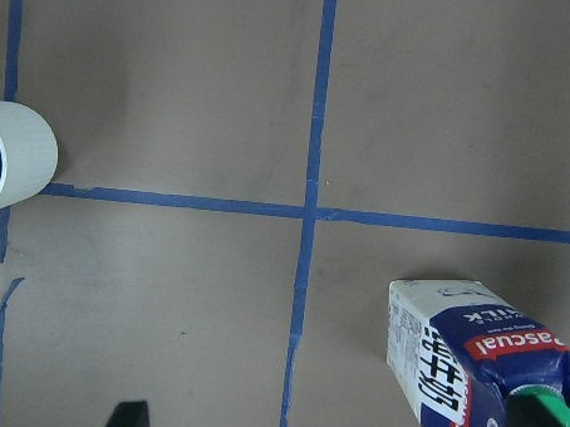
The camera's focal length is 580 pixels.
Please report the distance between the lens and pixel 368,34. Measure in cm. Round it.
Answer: 46 cm
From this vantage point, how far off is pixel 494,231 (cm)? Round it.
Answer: 48 cm
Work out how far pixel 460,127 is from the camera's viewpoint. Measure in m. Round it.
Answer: 0.47 m
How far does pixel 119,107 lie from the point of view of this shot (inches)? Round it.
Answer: 18 in
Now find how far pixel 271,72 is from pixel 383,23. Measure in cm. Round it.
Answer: 10 cm
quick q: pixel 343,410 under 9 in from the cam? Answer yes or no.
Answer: no
